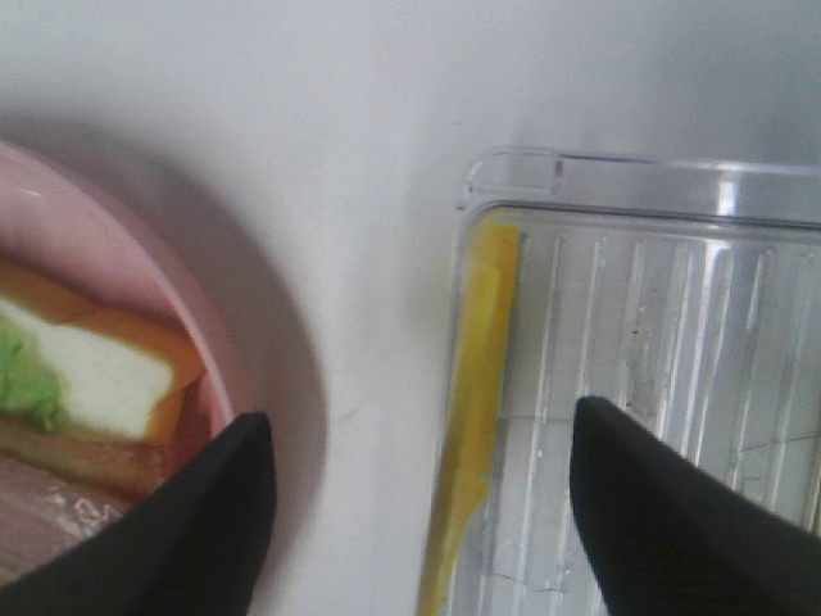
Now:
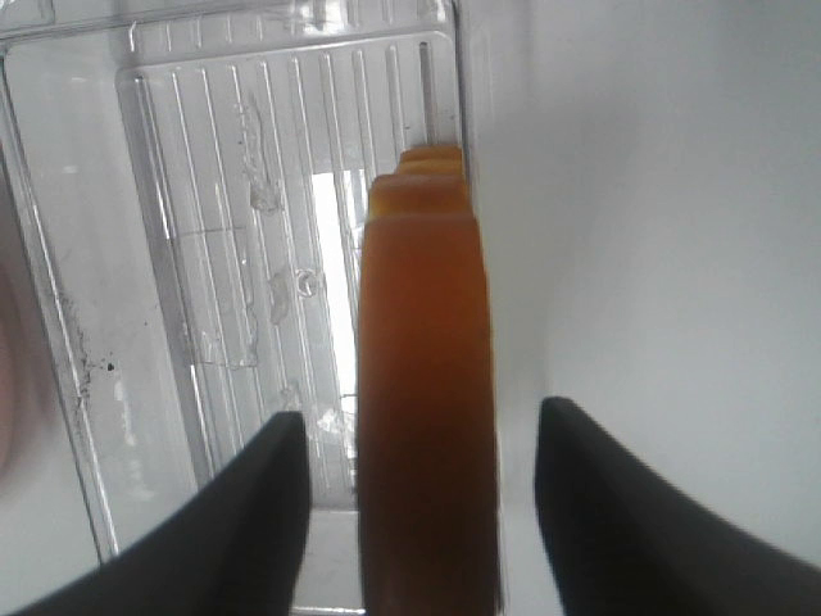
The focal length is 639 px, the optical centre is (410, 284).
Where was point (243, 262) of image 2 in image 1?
hidden
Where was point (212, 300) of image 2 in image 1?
[530, 503]
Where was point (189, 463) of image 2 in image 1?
out of view
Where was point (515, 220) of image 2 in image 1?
out of view
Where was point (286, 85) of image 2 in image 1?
[709, 279]
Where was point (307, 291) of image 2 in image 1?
hidden
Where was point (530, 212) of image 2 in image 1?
out of view
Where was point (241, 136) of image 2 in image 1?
[631, 324]
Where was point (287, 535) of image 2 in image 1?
on the gripper
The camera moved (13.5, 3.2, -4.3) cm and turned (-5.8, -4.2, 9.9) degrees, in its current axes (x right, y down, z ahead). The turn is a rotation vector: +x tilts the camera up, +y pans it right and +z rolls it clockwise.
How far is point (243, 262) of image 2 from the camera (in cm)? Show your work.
Same point in image 1: hidden, so can't triangulate
Depth by eye ≈ 23.5 cm
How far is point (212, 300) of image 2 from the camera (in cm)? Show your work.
Same point in image 1: (530, 503)
Lens distortion: small
With the camera's turn undone = (530, 503) rotated by (5.8, 4.2, -9.9) degrees = (605, 409)
Parallax in x = 605 - 212 = 393 px
Pixels from centre = 605 - 410 = 195 px
Depth = (focal length · move right - pixels from centre · move ahead) / parallax = (639 · 13.5 - 195 · (-4.3)) / 393 = (8626.5 - (-838.5)) / 393 = 9465 / 393 = 24.1 cm
